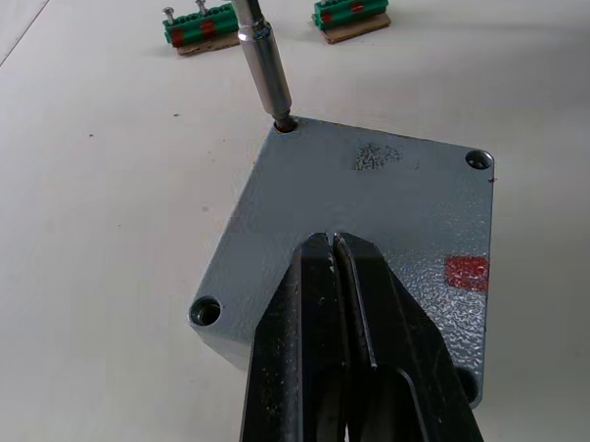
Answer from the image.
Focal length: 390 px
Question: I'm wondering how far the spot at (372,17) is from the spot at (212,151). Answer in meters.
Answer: My estimate is 0.134 m.

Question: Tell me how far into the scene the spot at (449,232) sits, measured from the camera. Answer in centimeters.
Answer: Maybe 10.3 cm.

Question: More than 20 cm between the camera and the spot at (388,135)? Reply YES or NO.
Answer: NO.

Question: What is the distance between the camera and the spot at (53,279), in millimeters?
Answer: Maybe 167 mm.

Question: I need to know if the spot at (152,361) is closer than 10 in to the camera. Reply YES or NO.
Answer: YES.

